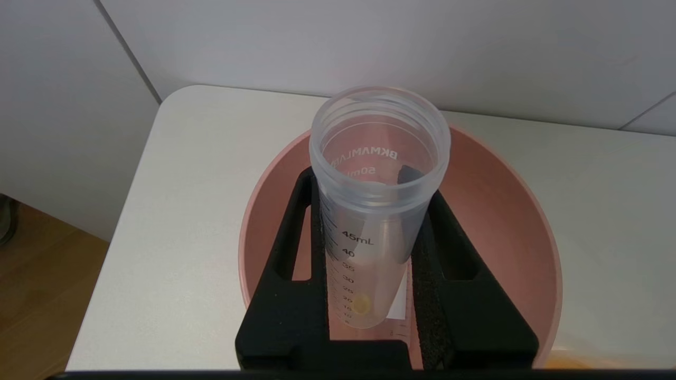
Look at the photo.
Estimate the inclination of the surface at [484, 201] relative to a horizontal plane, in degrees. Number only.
72
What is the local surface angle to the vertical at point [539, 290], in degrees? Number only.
20
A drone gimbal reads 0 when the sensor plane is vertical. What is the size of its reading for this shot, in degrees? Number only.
67
